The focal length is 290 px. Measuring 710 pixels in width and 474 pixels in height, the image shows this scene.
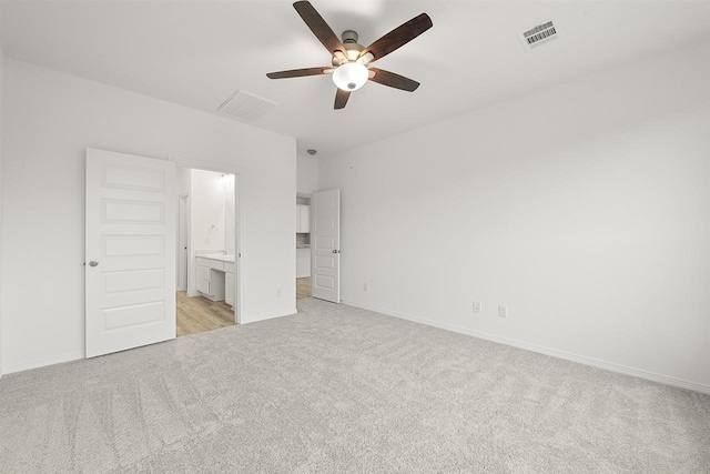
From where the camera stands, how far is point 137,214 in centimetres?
318

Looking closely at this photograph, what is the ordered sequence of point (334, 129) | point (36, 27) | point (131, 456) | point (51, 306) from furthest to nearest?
point (334, 129)
point (51, 306)
point (36, 27)
point (131, 456)

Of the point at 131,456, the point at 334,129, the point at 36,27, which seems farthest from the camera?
the point at 334,129

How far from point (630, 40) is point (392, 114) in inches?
88.7

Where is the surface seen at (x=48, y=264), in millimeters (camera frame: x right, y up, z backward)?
(-2901, -262, -2781)

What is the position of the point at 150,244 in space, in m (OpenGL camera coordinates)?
(-2.28, -0.09, -3.27)

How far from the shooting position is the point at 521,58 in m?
2.59

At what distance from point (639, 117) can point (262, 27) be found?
3.30m

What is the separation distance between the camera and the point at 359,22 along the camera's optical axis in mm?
2146

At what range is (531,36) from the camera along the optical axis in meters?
2.31

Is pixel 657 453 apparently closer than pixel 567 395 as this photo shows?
Yes

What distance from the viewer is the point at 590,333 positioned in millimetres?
2855

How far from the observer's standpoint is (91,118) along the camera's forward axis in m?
3.01

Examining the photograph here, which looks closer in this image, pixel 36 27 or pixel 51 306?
pixel 36 27

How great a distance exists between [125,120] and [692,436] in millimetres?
5429

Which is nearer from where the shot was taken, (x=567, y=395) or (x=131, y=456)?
(x=131, y=456)

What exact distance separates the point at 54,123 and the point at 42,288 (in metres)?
1.57

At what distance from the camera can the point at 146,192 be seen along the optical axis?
3.24m

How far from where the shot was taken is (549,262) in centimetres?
311

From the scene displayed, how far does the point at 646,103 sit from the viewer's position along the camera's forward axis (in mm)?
2594

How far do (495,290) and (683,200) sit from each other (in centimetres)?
177

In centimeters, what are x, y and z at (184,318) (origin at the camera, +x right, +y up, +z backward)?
(-253, -120, -437)

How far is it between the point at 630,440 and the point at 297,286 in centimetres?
614
